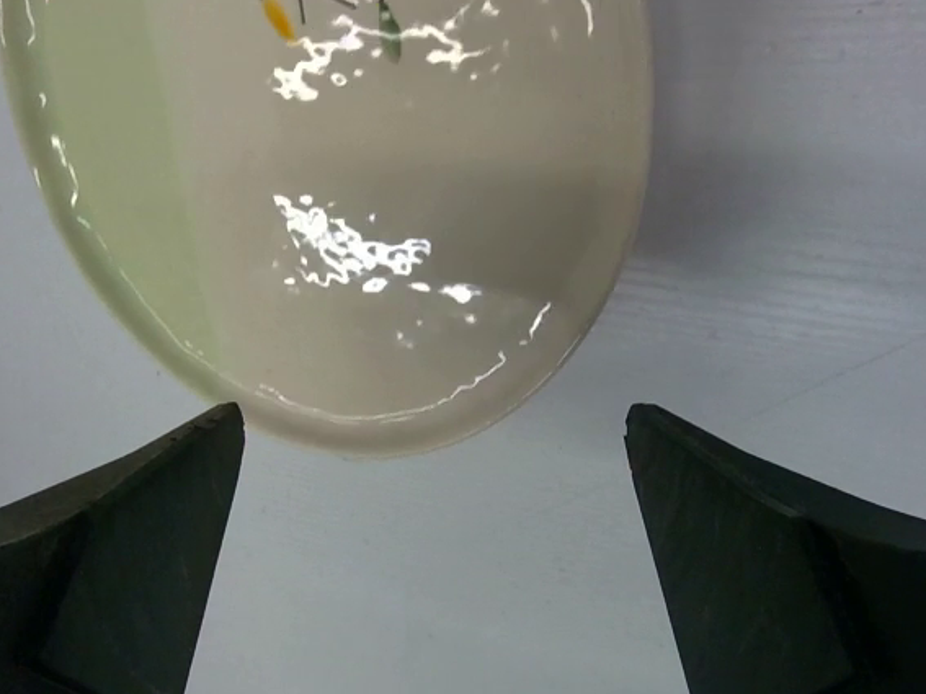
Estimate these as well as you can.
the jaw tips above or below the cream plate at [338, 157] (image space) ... below
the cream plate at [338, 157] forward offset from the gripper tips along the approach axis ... 8.8 centimetres
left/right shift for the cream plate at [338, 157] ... left 2.8 centimetres
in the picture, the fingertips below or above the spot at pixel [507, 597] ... above
